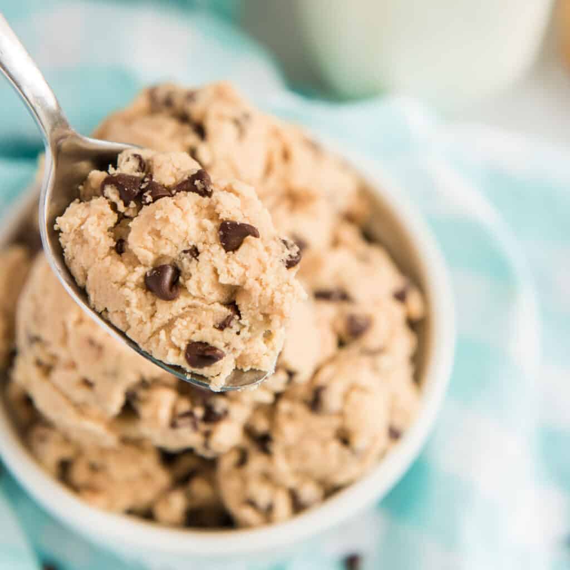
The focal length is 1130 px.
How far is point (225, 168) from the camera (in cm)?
27.0
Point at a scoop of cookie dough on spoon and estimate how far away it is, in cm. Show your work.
Position in the image: (183, 263)
Edge pixels: (86, 180), (280, 349)
Size in the image = √((280 − 86)² + (349 − 180)²) = 257 px
Physical size ≈ 5.1 cm
Depth = focal length × physical size / size in the image = 1130 × 5.1 / 257 = 22.4 cm
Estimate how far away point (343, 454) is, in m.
0.280
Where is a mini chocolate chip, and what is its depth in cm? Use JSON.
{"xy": [235, 234], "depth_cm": 21.6}
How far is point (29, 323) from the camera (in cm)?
27.3
